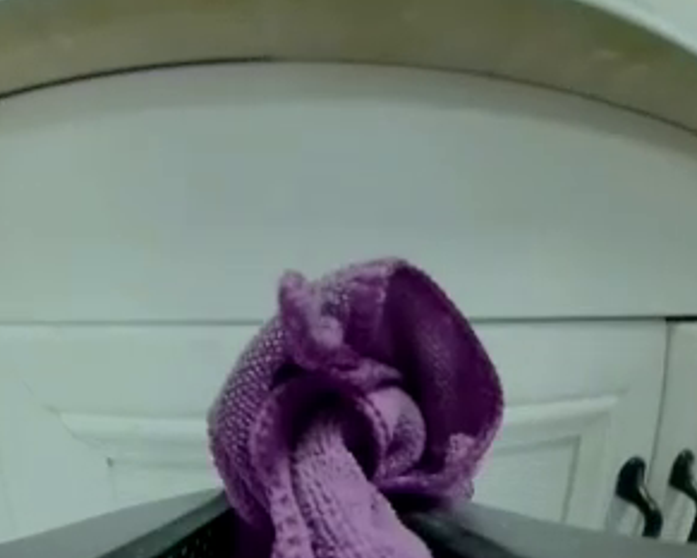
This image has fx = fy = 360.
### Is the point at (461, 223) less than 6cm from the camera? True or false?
False.

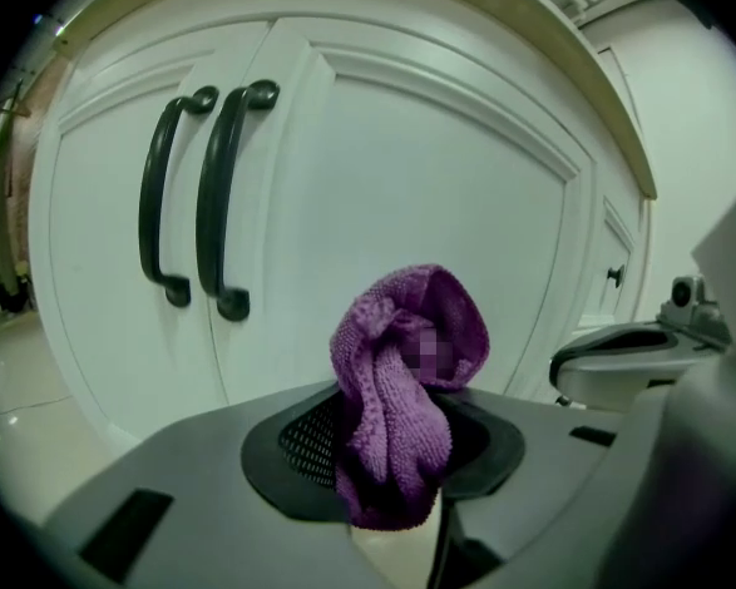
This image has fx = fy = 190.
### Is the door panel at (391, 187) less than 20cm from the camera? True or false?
True.

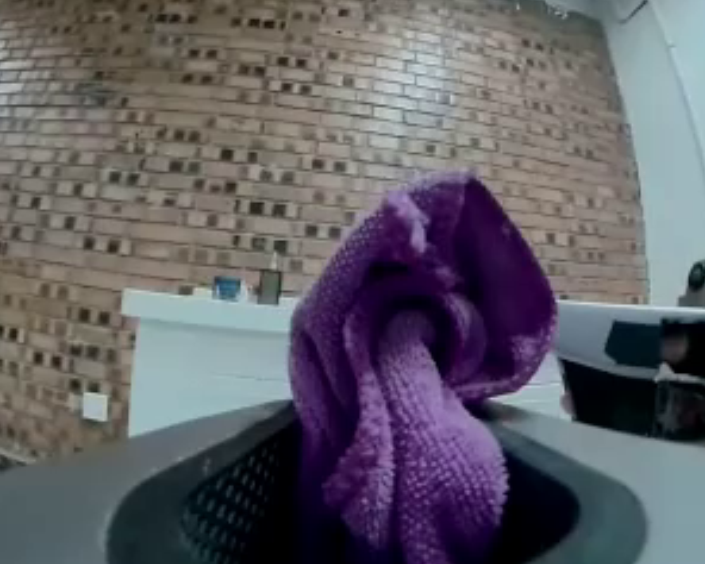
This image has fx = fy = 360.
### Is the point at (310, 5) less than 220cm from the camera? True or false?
True.

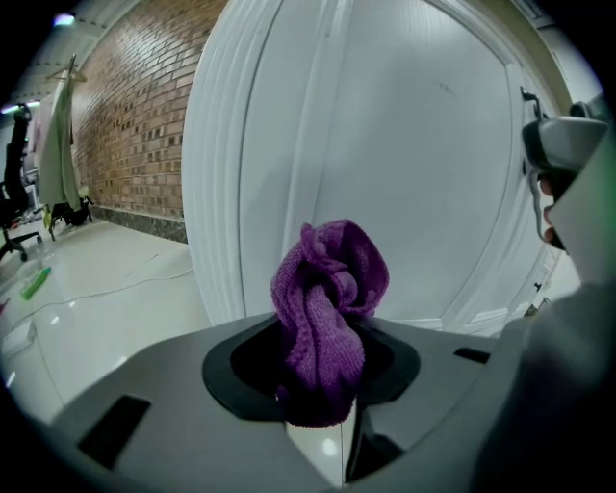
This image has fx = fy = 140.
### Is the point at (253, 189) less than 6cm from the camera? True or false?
False.

